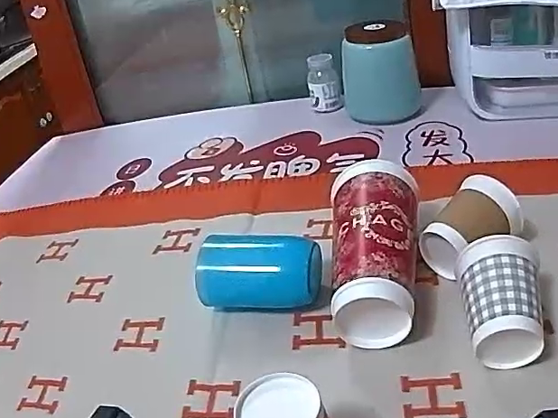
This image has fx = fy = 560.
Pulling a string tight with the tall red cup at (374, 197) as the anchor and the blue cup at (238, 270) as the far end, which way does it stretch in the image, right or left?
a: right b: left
b
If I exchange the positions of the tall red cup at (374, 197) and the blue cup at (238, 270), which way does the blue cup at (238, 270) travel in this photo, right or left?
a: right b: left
a
